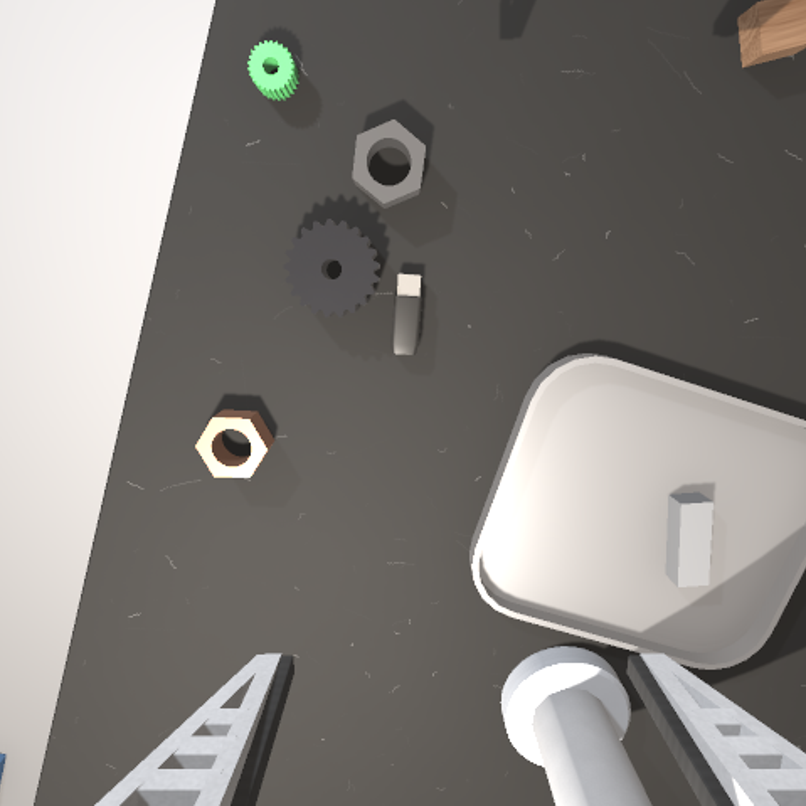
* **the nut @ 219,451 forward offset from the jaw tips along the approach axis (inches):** 9.2
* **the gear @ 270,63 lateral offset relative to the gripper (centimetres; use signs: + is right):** -8.7
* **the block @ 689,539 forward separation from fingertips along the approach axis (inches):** 9.1
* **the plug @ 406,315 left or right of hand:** left
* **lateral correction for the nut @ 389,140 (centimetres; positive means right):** -2.1
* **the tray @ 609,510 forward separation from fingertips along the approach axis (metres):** 0.247
